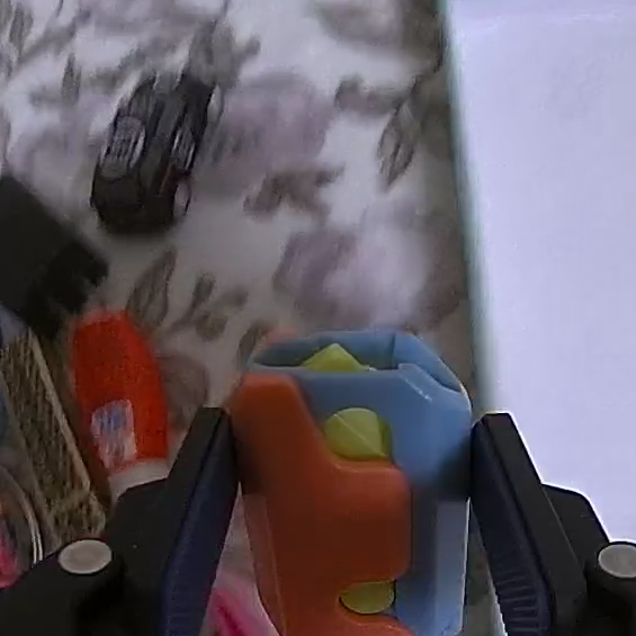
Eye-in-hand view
**Which one's nearer, the black toy car or the orange-and-blue toy at (348, 426)?**
the orange-and-blue toy

**What's the actual width across the black toy car?**
roughly 0.033 metres

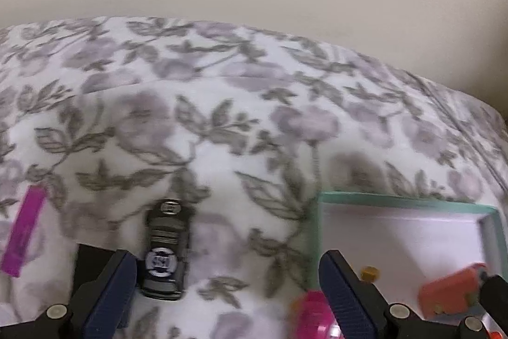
**Which one's nearer, the floral cloth or the black toy car?**
the black toy car

